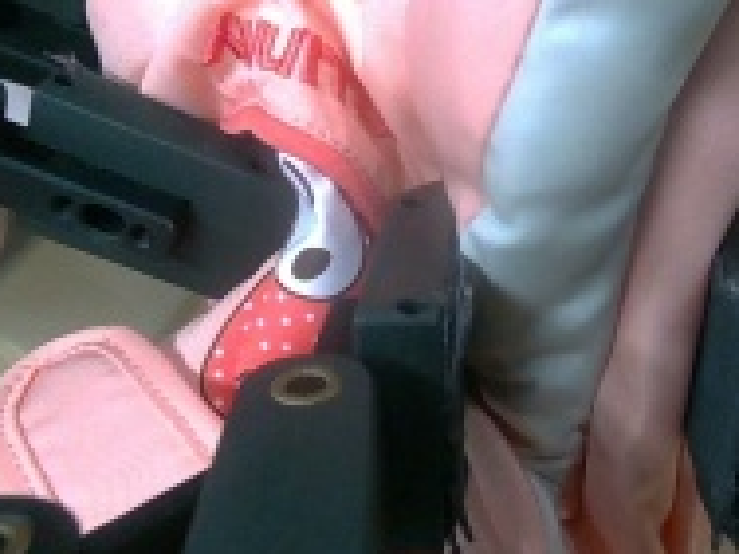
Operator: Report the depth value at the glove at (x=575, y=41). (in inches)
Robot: Approximately 2.7 in.
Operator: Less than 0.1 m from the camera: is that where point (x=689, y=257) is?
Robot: Yes.
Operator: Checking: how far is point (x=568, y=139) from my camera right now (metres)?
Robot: Approximately 0.074 m.
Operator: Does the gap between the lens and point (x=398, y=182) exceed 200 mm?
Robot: No.
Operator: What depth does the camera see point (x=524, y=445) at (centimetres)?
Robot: Approximately 9.3 cm.
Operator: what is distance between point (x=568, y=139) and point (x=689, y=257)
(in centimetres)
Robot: Approximately 2.0 cm.
